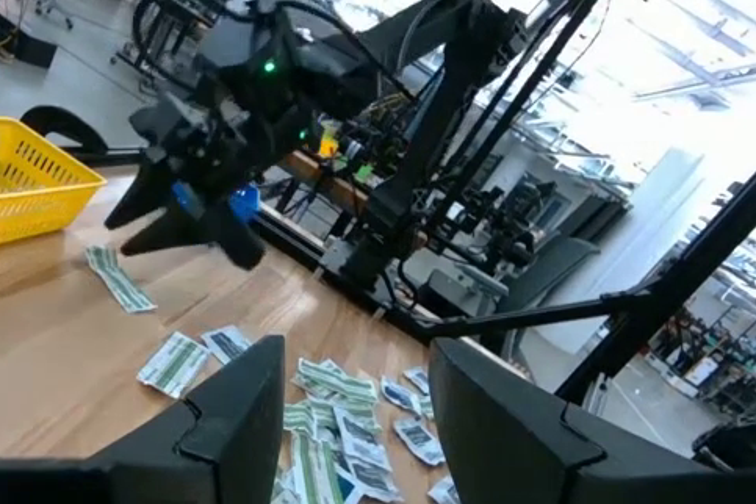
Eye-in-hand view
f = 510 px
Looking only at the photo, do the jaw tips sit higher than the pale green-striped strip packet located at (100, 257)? No.
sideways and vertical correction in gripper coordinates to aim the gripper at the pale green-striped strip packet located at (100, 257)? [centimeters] 20 cm to the left, 9 cm down.
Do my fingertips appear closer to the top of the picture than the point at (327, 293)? No.
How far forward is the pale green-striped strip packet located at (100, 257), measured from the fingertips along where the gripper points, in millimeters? 345 mm.
